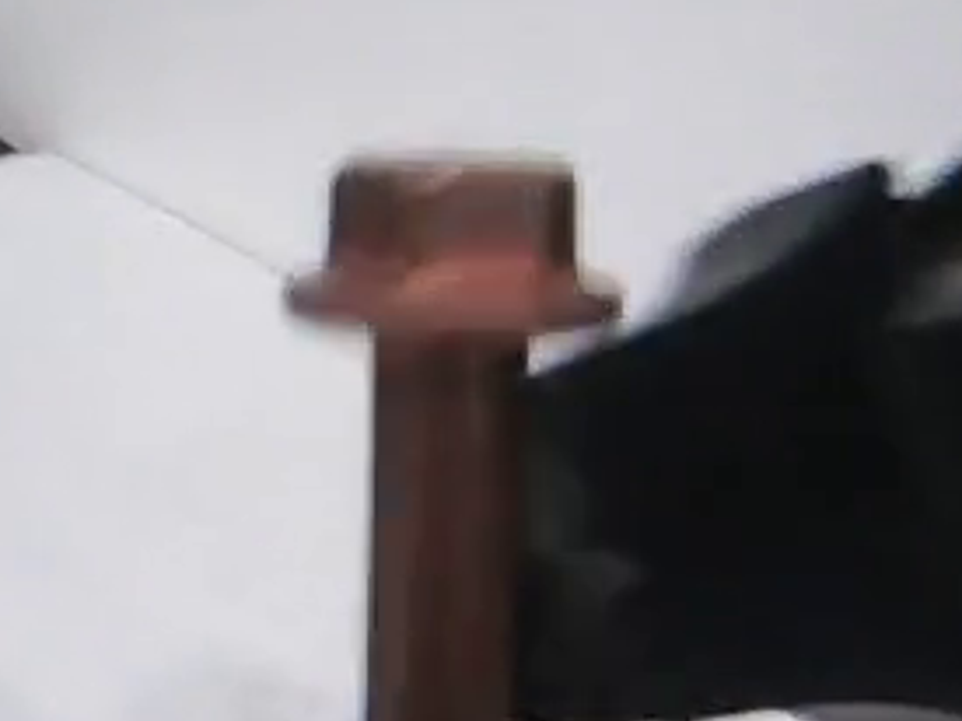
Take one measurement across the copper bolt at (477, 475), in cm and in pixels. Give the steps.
Actual size ~ 3.5 cm
Opposite edges: (431, 160), (512, 704)
Size in the image = sqrt((512 - 431)**2 + (704 - 160)**2) = 550 px
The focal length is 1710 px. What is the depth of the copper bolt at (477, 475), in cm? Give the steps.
Depth = focal length * actual size / size in the image = 1710 * 3.5 / 550 = 10.9 cm
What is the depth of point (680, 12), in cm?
65.9
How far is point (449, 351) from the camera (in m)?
0.103
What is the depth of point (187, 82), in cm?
79.1
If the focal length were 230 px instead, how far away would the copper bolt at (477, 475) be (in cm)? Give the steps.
Depth = focal length * actual size / size in the image = 230 * 3.5 / 550 = 1.5 cm
